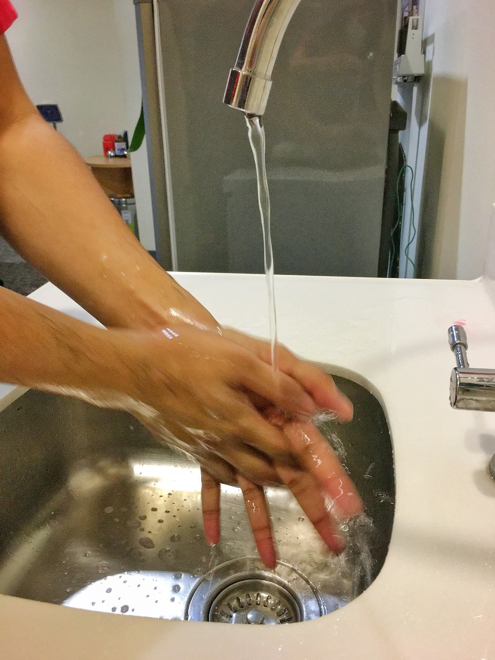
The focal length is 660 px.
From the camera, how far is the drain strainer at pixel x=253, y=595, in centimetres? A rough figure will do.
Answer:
roughly 58 cm
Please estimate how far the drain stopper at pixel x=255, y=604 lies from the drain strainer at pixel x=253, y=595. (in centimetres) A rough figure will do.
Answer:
roughly 1 cm
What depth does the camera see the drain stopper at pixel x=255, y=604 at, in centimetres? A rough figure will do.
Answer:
roughly 57 cm
